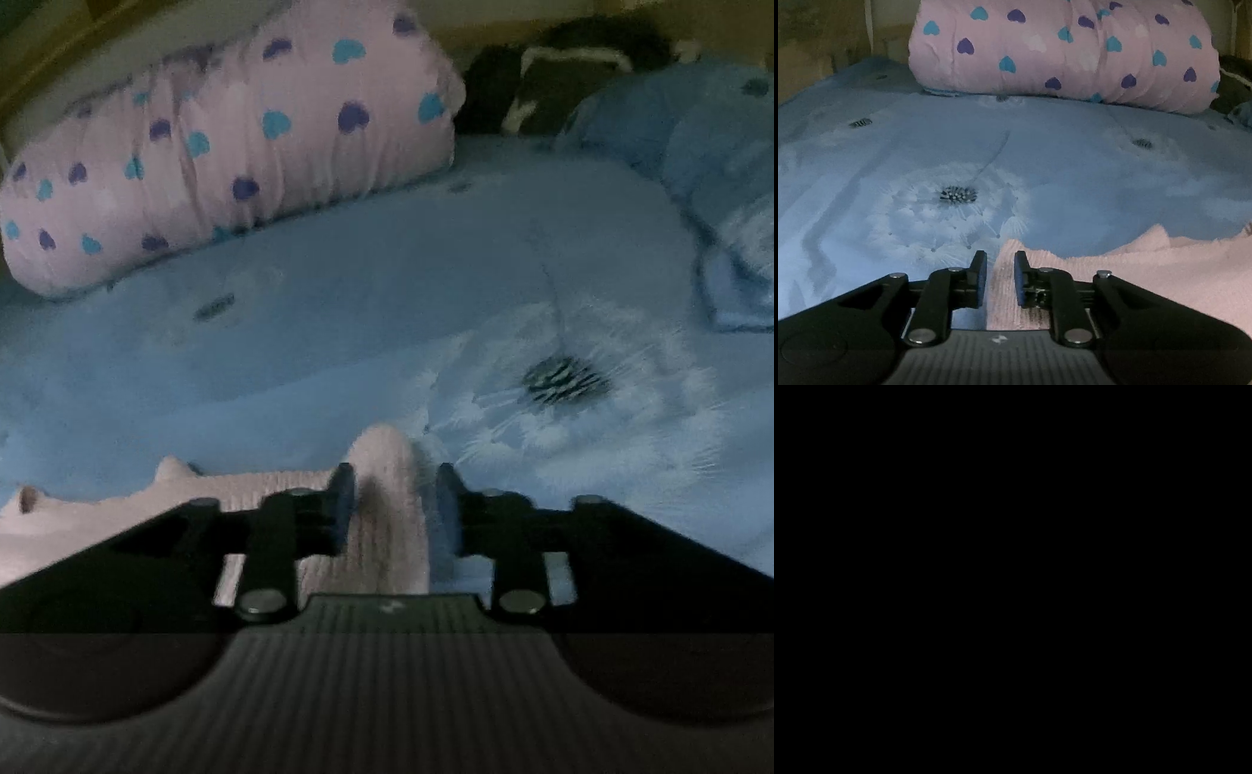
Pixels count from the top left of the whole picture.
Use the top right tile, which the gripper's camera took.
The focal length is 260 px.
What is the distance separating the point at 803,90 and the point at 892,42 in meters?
0.545

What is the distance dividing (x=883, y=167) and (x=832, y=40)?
1.000 m

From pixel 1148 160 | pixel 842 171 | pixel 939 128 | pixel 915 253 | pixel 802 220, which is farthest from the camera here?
pixel 939 128

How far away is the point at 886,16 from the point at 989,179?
4.164ft

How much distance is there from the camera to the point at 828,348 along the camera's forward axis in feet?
0.147

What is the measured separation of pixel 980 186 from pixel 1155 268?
21.1cm

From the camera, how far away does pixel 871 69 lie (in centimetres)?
103.1

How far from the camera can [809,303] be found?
0.161 meters

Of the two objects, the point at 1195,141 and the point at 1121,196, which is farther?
the point at 1195,141

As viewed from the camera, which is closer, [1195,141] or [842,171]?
[842,171]

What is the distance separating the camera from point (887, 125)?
0.498m

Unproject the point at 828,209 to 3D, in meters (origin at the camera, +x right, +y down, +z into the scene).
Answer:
(-0.225, 0.020, 0.264)

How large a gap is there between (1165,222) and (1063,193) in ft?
0.409

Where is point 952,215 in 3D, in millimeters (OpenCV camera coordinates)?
(-63, 24, 263)

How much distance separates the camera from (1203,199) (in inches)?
11.77

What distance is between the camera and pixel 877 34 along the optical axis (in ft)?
3.470

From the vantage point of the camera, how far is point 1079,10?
53.0 cm

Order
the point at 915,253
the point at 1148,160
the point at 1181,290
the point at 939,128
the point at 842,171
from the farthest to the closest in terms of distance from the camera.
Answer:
the point at 939,128 > the point at 1148,160 > the point at 842,171 > the point at 915,253 > the point at 1181,290

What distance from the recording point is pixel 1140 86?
1.888 ft

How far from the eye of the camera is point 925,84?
0.656 metres

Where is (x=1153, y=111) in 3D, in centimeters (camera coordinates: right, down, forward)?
(38.3, -22.3, 63.4)

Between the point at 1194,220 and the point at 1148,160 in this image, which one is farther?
the point at 1148,160

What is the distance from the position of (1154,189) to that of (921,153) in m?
0.337
